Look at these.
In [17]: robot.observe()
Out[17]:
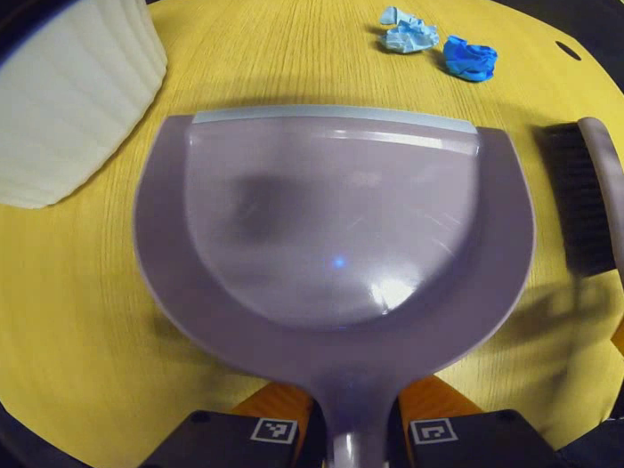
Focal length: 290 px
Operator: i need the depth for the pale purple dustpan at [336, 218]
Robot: About 160mm.
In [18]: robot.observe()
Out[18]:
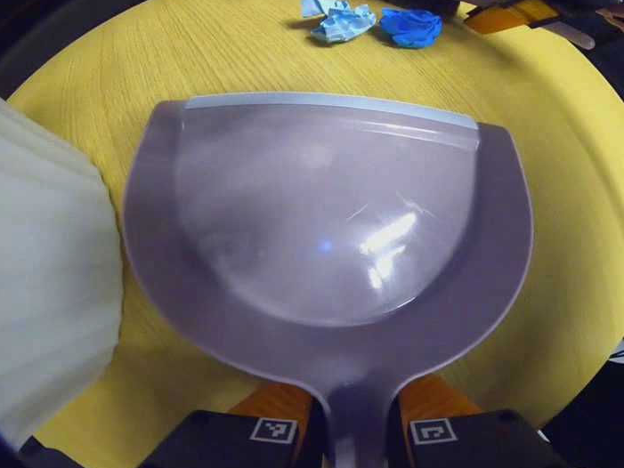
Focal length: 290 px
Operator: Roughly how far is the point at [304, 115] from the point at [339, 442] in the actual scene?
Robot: About 192mm.
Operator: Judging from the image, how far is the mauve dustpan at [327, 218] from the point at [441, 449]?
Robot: About 133mm.
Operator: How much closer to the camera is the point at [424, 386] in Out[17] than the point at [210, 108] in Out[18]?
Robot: 66mm.
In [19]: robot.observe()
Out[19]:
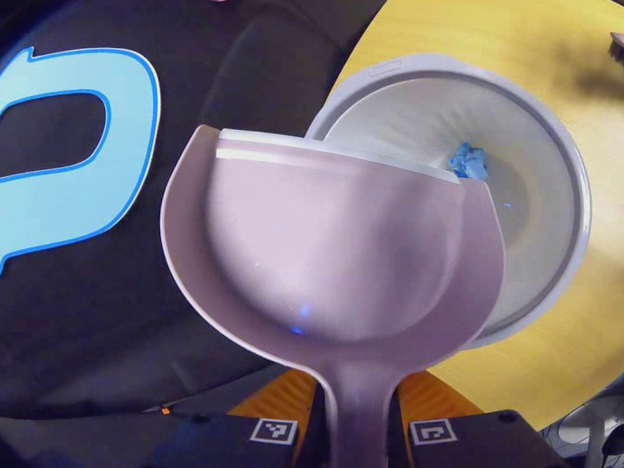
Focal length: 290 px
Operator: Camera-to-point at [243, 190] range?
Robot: About 162mm.
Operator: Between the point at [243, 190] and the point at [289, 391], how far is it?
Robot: About 122mm.
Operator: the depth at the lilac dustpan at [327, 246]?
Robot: About 157mm.
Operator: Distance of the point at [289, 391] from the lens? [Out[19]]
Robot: About 103mm.
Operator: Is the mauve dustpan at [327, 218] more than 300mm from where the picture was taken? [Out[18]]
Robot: No.
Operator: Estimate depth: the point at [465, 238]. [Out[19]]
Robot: About 154mm.
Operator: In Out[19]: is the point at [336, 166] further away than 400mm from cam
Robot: No.
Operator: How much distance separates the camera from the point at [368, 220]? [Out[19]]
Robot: About 159mm.
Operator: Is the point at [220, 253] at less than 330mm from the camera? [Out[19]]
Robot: Yes.
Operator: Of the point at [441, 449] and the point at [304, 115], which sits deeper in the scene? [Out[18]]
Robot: The point at [304, 115].
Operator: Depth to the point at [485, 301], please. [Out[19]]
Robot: About 123mm.
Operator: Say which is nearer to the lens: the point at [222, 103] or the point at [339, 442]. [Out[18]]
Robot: The point at [339, 442].
